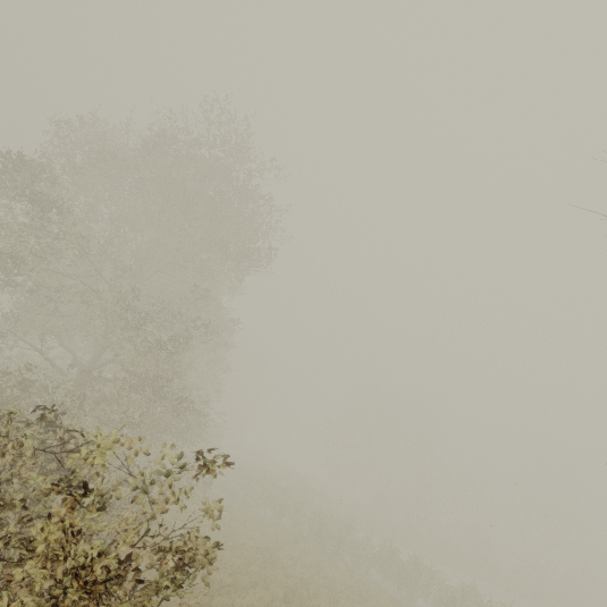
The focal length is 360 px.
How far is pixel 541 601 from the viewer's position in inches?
1119

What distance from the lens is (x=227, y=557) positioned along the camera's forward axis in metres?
11.9

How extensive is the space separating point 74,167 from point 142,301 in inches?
343

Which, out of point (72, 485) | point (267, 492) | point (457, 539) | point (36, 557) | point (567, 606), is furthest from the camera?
point (457, 539)

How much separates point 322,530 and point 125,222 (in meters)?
19.2

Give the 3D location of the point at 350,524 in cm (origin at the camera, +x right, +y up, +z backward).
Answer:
(292, -1371, -2135)

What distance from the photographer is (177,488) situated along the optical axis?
17072 mm

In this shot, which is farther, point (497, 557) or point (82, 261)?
point (497, 557)

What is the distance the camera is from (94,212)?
19.6 metres

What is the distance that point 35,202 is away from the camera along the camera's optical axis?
12954 mm

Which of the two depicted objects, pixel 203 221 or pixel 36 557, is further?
pixel 203 221

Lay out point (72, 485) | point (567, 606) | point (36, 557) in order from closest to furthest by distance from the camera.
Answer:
1. point (36, 557)
2. point (72, 485)
3. point (567, 606)

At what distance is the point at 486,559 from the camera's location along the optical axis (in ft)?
100

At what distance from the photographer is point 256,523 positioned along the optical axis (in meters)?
18.3

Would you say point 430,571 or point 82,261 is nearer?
point 82,261

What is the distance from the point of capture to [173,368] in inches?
592

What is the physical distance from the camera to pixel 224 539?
14.1 m

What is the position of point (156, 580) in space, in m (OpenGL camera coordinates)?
(-1.26, -2.40, -3.06)

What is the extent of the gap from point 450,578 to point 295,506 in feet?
49.1

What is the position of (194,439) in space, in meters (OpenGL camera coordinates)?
(-5.75, -7.36, -19.30)
